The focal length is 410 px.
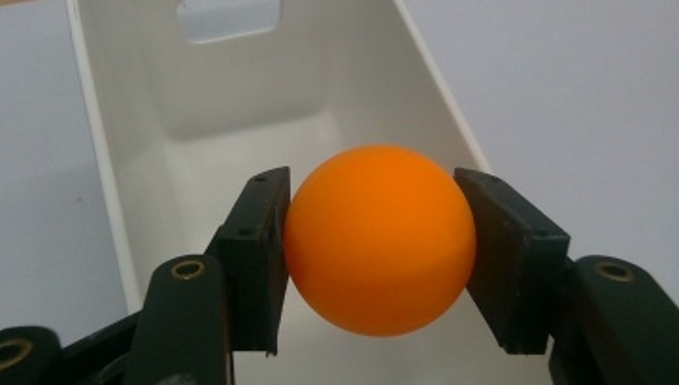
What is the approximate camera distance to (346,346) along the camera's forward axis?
18.1cm

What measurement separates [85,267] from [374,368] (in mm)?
140

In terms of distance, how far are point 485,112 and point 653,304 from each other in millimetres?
197

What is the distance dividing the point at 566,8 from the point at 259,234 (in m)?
0.308

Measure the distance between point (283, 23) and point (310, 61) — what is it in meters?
0.024

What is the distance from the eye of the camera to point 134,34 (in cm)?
14.9

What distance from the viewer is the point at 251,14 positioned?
245 millimetres

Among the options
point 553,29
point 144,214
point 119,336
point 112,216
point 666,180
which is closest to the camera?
point 119,336

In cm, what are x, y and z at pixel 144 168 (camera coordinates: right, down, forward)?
(-8.0, -1.0, 16.5)

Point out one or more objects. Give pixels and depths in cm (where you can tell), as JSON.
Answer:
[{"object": "orange ball", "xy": [380, 240]}, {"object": "white bin", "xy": [242, 112], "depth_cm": 20.5}, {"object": "handle cut-out", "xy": [227, 14], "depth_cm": 24.2}]

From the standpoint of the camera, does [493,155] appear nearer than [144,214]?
No

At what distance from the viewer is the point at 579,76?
0.870 feet

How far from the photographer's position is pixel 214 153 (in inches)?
8.17

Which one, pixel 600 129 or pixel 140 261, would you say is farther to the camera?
pixel 600 129

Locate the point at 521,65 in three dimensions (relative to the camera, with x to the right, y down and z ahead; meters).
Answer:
(0.116, -0.081, 0.263)

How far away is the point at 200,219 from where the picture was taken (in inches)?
7.63

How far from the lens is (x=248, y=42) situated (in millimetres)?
174

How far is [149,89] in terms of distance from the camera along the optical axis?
17.2cm
